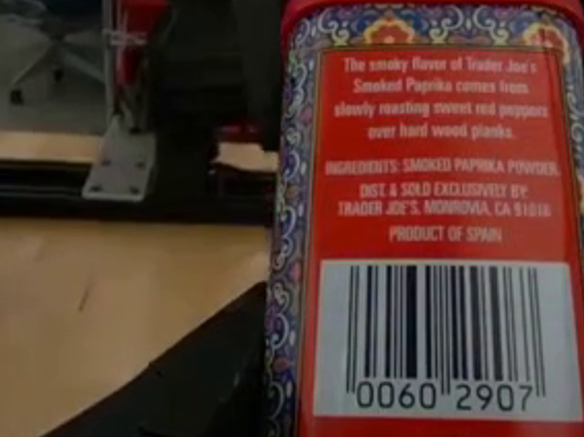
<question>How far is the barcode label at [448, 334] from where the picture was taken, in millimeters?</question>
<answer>79 mm</answer>
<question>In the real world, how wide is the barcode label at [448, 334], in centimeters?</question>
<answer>1.8 cm</answer>
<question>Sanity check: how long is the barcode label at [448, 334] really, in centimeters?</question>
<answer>3.1 cm</answer>
